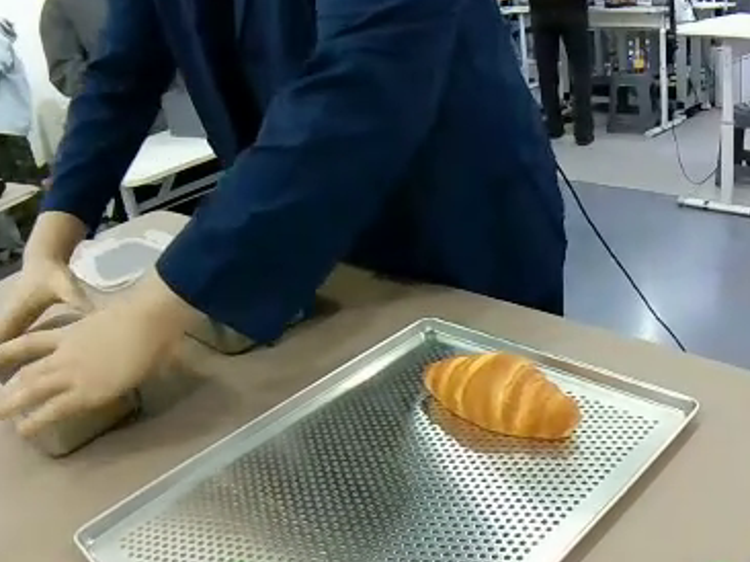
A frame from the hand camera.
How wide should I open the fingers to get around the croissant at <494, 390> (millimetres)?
Something like 62 mm.
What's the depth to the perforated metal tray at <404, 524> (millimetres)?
Its depth is about 509 mm.
